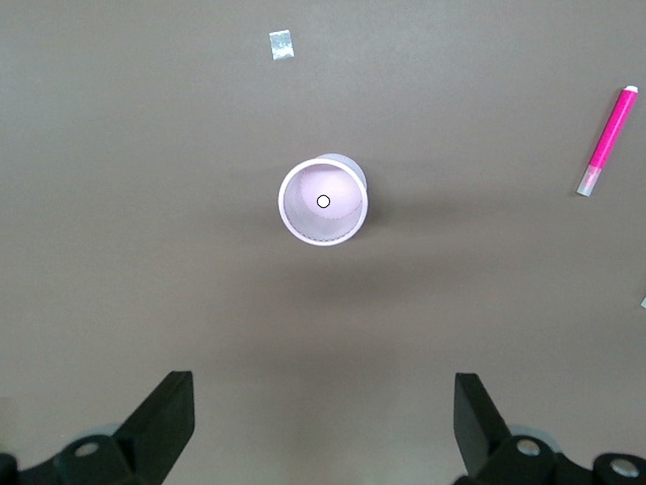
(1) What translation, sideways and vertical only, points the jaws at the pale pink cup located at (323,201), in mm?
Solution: 27 left, then 46 up
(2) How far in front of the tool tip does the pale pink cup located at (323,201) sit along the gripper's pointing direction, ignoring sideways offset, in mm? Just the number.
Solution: 375
